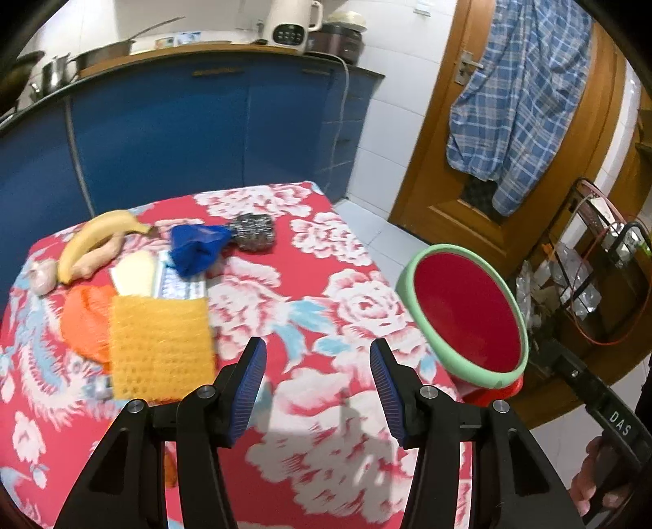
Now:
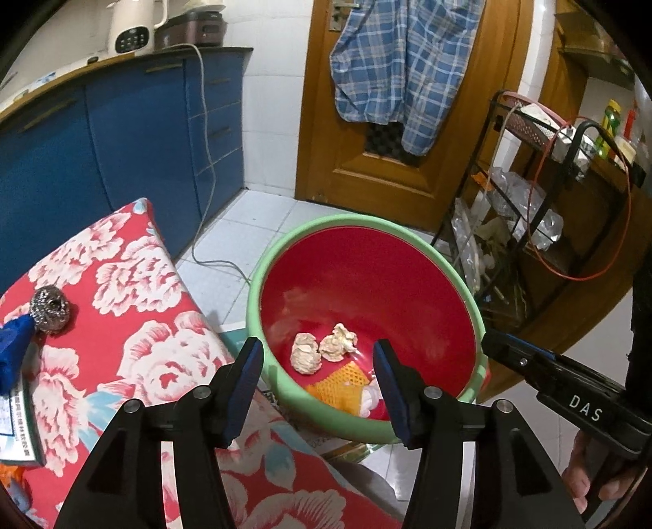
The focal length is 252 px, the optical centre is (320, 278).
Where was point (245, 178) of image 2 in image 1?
[348, 189]
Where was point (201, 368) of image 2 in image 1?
[388, 304]
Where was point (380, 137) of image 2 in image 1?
[475, 189]
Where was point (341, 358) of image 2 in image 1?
hidden
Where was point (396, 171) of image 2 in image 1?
[481, 223]
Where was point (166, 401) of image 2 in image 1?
[364, 317]
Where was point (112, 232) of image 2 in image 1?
[296, 198]
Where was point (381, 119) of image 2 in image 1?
[481, 174]
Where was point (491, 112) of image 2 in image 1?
[569, 195]
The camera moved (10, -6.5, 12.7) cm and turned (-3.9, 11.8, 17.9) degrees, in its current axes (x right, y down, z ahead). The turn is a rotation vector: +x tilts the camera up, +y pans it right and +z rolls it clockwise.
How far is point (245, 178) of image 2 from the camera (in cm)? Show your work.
Match in image 1: (348, 189)
Lens distortion: too large to triangulate
Depth by eye ~ 124.1 cm
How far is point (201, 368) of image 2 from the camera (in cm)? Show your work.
Match in image 1: (388, 304)
Lens distortion: too large to triangulate
Depth by eye ~ 14.6 cm
